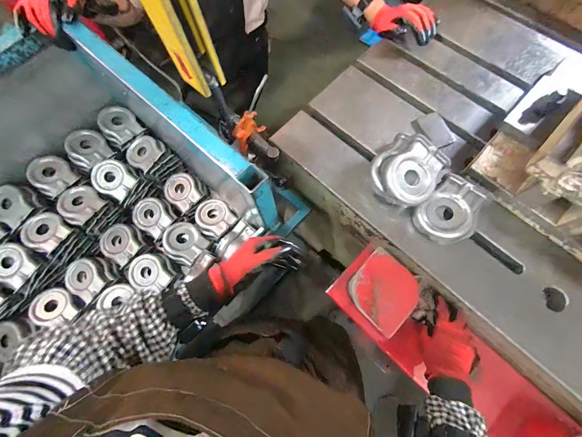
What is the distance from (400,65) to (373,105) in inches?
4.94

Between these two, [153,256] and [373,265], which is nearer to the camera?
[373,265]

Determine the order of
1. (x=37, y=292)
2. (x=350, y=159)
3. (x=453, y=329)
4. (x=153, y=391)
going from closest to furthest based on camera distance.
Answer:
(x=153, y=391) → (x=453, y=329) → (x=350, y=159) → (x=37, y=292)

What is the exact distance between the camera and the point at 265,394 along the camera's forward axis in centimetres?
24.4

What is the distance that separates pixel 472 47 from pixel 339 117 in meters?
0.389

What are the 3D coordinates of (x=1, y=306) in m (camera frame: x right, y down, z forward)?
(-0.724, 0.219, 0.664)

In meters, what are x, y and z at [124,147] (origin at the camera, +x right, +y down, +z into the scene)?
(-0.486, -0.206, 0.775)

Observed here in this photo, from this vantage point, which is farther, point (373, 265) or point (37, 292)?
point (37, 292)

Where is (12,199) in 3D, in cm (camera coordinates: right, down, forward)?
(-73.9, -5.1, 70.5)

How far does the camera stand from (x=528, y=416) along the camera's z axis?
0.490 m

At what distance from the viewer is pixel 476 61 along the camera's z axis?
64.9 cm

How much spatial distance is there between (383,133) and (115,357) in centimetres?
61.3

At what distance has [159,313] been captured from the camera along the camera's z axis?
0.368 metres

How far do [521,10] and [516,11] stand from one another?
0.044 ft

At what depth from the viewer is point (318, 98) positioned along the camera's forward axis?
2.064 ft

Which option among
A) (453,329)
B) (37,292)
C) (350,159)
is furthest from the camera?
(37,292)

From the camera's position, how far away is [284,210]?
116.0 cm

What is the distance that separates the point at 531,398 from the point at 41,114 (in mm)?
1250

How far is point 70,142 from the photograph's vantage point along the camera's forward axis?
2.448 ft

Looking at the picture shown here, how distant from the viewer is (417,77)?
63.3 centimetres

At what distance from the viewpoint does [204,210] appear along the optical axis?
77.0 centimetres

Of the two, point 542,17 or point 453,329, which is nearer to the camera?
point 453,329

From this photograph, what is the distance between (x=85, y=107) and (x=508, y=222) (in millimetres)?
1067
